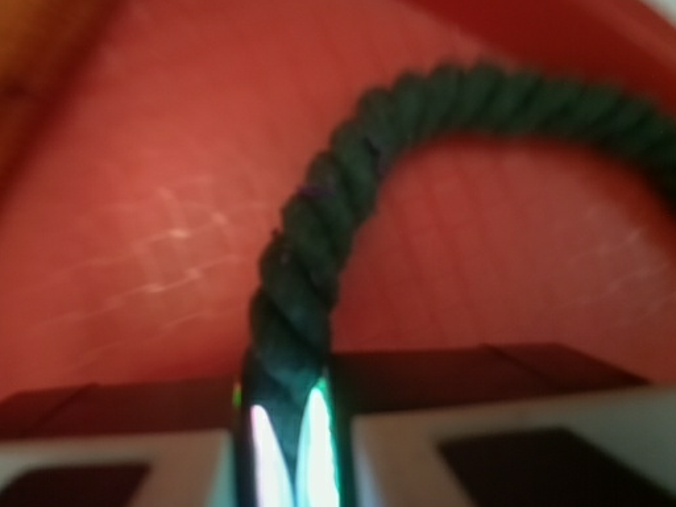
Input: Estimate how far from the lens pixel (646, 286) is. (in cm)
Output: 9.8 cm.
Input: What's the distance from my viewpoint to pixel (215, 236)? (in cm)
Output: 8.3 cm.
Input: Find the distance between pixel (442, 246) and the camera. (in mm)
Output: 90 mm.
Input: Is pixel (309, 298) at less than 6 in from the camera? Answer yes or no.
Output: Yes.
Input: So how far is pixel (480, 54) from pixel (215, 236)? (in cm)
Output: 6.7 cm.
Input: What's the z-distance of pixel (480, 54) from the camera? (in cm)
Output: 9.3 cm.
